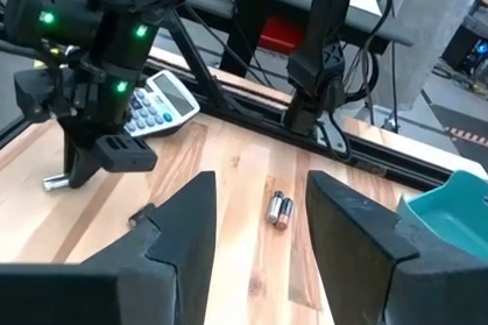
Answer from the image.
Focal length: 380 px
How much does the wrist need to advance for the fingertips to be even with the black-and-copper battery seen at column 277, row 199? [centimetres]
33.2 cm
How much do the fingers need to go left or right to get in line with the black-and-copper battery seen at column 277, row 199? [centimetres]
right by 5.8 cm
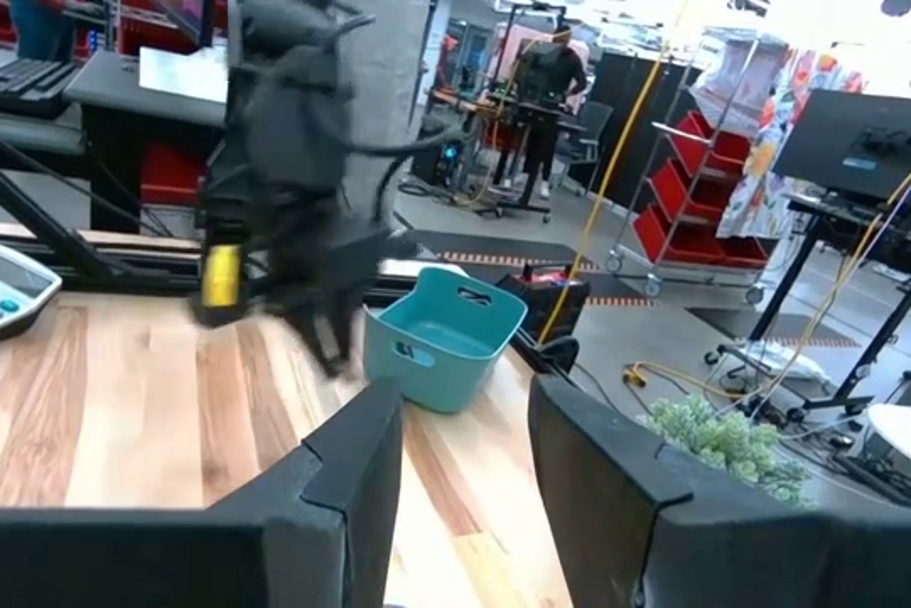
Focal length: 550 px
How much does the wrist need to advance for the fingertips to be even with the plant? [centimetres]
22.7 cm
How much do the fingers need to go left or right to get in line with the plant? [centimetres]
right by 21.3 cm
